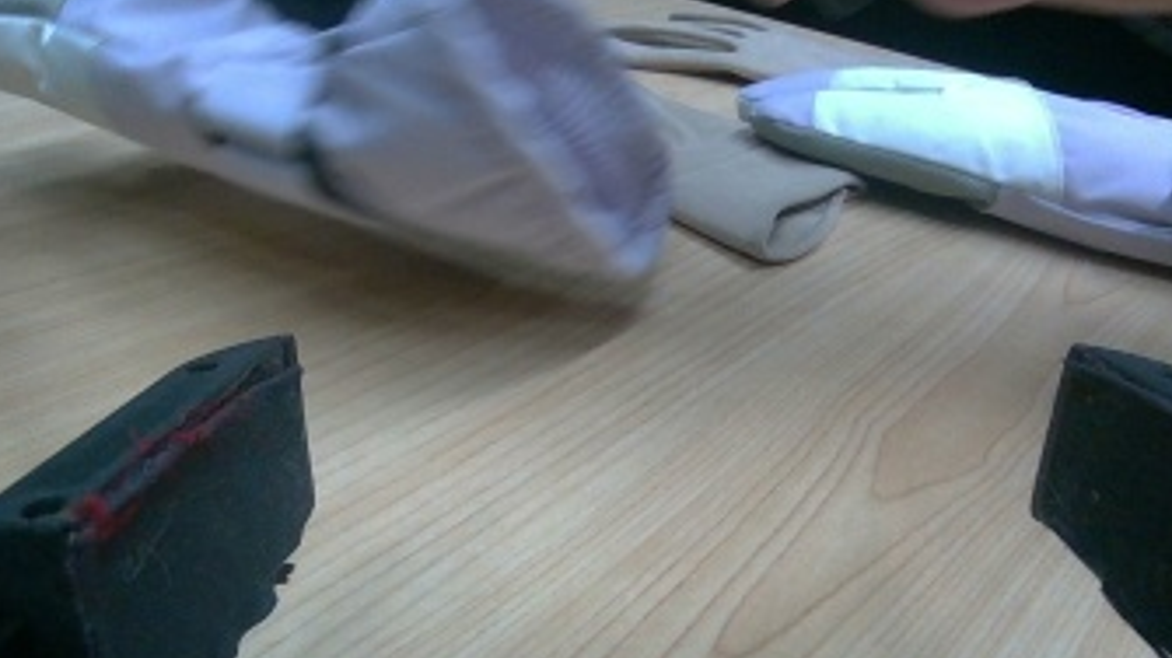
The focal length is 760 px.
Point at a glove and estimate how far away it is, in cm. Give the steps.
Location: (1170, 194)
Opposite edges: (1034, 230), (1072, 99)
Apparent size = √((1072 - 1034)² + (230 - 99)²) = 136 px
Physical size ≈ 5.0 cm
Depth = focal length × physical size / apparent size = 760 × 5.0 / 136 = 27.9 cm
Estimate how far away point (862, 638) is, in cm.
14.6
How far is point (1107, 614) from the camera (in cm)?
15.3
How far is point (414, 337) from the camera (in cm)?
21.9
